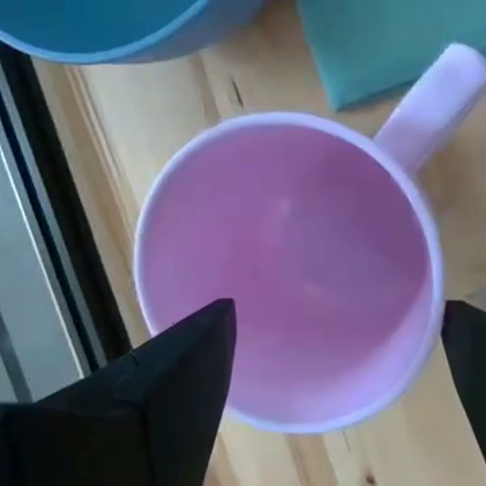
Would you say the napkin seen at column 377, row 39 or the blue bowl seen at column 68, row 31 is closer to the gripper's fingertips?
napkin
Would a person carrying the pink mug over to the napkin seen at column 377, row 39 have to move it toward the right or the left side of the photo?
right
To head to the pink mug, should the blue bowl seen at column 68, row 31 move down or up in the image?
down
